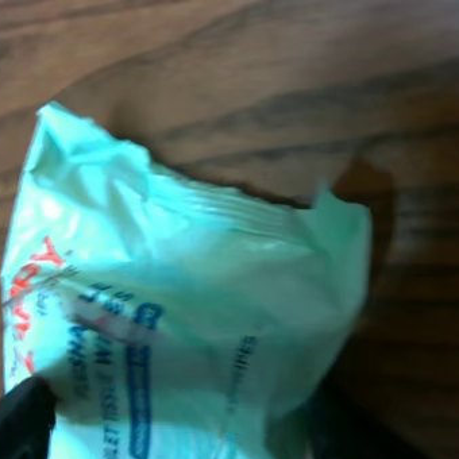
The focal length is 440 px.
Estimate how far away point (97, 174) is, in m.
0.092
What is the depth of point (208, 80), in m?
0.097
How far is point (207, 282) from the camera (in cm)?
8.1
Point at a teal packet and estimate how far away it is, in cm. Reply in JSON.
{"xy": [185, 285], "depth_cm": 8.2}
